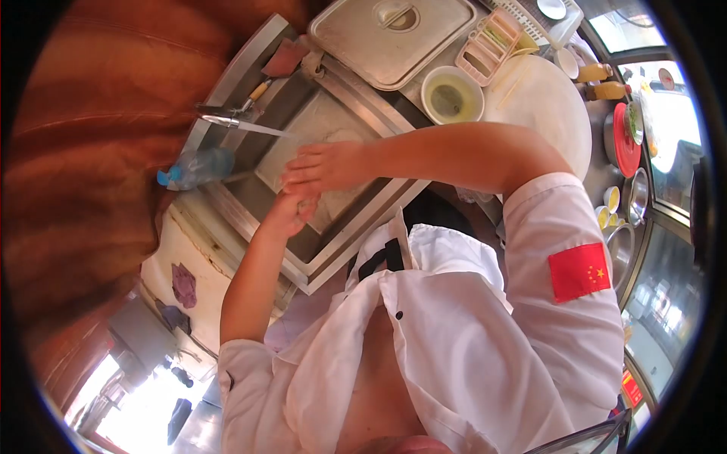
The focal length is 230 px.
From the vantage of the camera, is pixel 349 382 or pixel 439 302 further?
pixel 439 302

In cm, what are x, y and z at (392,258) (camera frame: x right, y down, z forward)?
(7.3, 8.2, 45.0)

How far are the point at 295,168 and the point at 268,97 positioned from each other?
0.343m

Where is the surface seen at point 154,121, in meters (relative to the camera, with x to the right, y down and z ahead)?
(-0.566, -0.268, 0.427)

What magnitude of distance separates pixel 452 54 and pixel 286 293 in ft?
2.958

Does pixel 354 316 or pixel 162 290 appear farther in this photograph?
pixel 162 290

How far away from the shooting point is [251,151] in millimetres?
839

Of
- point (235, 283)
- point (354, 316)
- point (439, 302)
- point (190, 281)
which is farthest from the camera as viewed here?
point (190, 281)

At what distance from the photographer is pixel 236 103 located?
21.35 inches

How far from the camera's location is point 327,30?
423mm

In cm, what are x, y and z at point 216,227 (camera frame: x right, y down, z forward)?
(-47.4, 3.6, 68.7)

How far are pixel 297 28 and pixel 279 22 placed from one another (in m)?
0.166

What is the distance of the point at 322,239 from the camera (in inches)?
35.78

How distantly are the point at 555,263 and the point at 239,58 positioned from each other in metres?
0.674

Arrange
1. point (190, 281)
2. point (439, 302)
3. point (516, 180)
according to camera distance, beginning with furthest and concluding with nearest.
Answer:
1. point (190, 281)
2. point (439, 302)
3. point (516, 180)

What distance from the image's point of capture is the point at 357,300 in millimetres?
277

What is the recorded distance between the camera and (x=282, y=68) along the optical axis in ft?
1.690

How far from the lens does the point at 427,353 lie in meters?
0.171

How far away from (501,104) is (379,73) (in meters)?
0.326

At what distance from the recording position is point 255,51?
421 millimetres

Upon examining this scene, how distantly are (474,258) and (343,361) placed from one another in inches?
14.18

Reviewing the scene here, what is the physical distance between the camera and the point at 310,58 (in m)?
0.512
